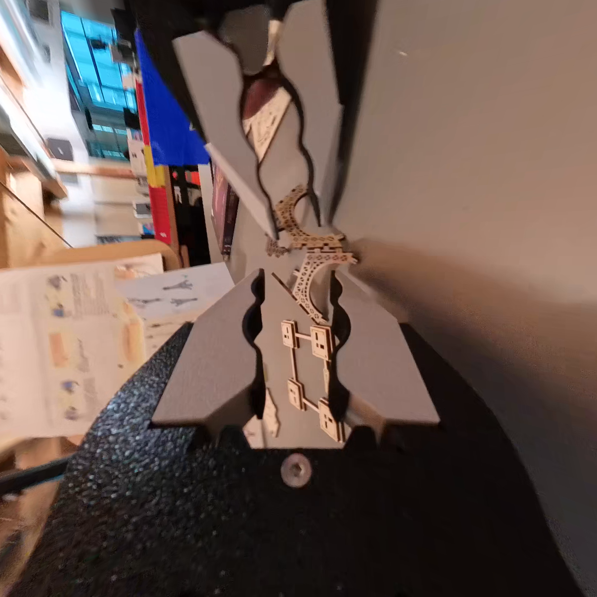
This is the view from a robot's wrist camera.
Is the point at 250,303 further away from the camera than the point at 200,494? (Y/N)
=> Y.
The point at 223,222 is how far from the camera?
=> ~386 mm.
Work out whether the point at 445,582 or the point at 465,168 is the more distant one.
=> The point at 465,168.
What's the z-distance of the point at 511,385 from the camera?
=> ~85 mm.
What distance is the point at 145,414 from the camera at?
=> ~64 mm.
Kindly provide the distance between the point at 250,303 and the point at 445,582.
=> ~89 mm.
